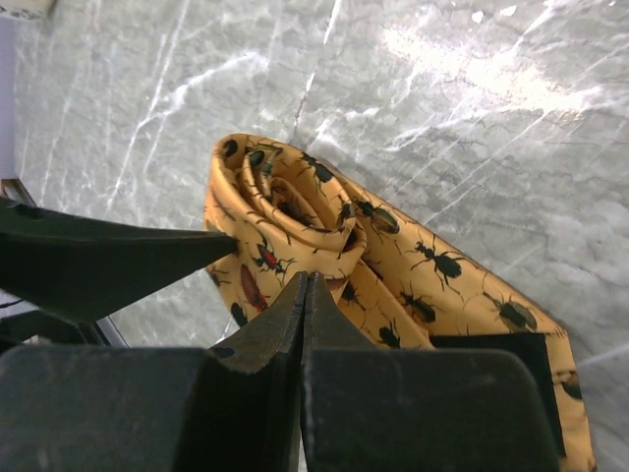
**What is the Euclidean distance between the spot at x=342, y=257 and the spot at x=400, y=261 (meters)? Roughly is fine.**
Somewhere around 0.03 meters.

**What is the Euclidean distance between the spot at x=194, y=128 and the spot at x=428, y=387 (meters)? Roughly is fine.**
Somewhere around 0.27 meters.

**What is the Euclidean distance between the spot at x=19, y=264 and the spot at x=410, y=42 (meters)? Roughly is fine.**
Somewhere around 0.17 meters.

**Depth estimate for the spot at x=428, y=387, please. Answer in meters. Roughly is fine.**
Around 0.03 meters.

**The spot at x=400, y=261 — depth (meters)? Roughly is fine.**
Close to 0.17 meters.

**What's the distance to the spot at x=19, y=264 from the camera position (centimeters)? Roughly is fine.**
I'd say 13 centimeters.

